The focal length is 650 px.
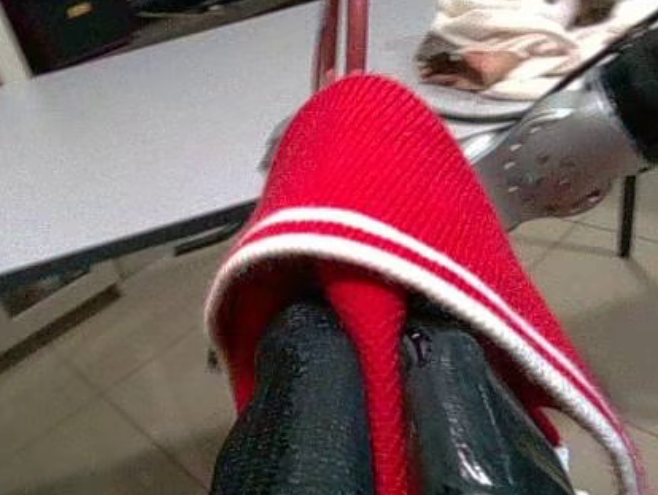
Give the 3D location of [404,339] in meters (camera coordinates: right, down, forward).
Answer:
(0.009, 0.011, 0.076)

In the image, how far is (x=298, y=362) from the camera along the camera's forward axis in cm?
7.0

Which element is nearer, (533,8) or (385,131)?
(385,131)

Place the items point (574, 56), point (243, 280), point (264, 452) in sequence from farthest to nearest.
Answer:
point (574, 56) → point (243, 280) → point (264, 452)

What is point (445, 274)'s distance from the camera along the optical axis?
78mm

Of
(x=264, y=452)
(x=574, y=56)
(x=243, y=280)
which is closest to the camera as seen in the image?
(x=264, y=452)

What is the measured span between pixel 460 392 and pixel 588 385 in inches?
0.94

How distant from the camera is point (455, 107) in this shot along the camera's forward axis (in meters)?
0.608

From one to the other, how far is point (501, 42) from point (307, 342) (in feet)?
2.018

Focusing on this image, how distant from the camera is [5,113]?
89.8cm

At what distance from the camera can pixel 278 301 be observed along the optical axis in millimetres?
90

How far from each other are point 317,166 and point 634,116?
250 millimetres

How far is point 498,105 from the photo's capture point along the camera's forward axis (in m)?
0.593

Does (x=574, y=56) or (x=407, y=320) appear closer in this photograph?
(x=407, y=320)

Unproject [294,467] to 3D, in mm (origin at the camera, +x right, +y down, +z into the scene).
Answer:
(-3, 20, 58)

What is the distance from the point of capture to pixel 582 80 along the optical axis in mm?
314

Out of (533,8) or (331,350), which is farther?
(533,8)

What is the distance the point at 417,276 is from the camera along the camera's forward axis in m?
0.075

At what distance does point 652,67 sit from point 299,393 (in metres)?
0.281

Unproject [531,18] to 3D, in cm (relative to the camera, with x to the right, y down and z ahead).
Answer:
(18.9, -21.4, 61.8)

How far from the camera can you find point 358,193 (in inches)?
3.35
